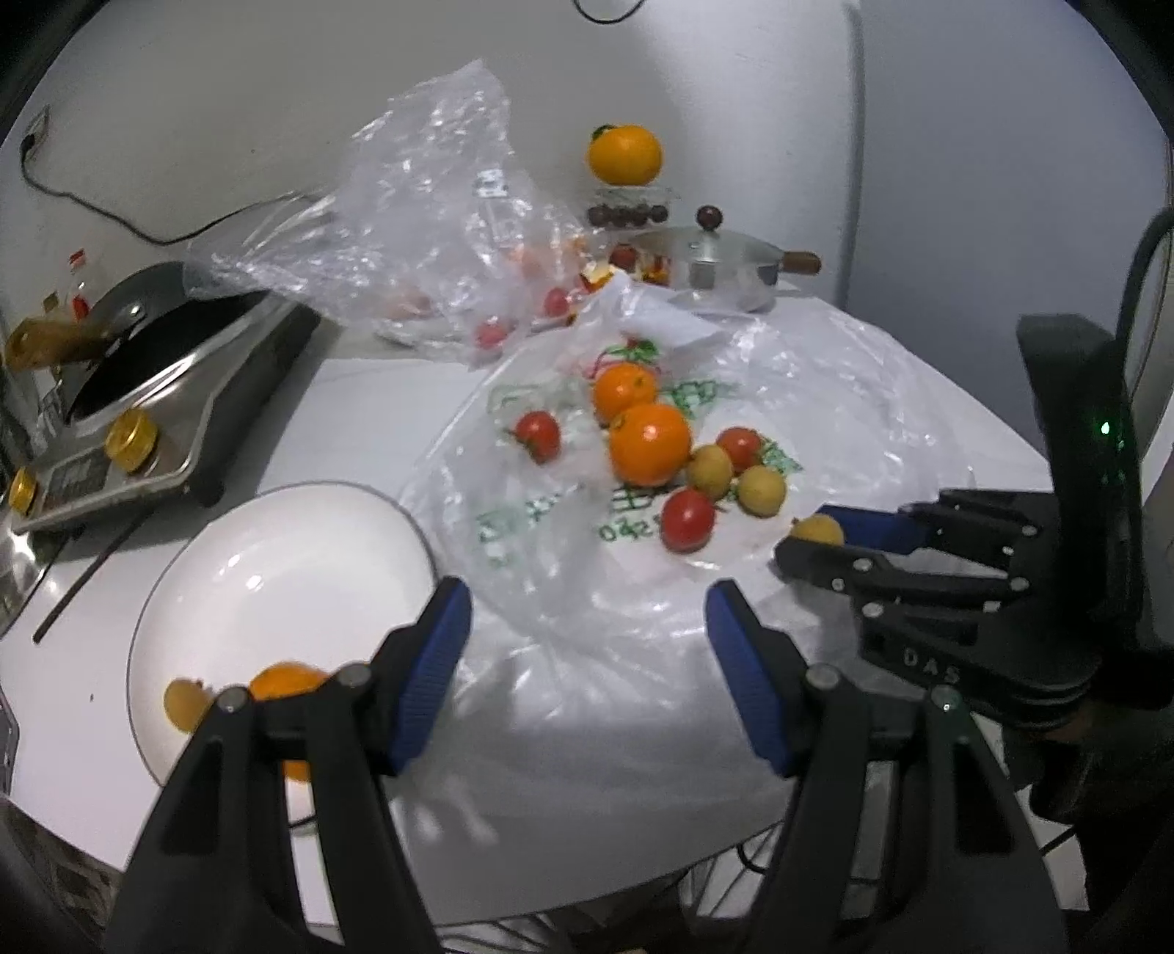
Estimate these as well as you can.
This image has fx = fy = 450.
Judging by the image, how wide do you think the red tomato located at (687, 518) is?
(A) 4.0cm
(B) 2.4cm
B
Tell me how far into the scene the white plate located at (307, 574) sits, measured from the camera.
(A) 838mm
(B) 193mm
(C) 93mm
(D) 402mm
B
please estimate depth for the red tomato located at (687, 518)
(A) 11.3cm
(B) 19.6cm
B
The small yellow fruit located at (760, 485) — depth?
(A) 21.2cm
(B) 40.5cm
A
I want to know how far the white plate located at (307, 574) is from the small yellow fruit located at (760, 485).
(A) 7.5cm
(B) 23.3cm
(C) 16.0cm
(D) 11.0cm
B
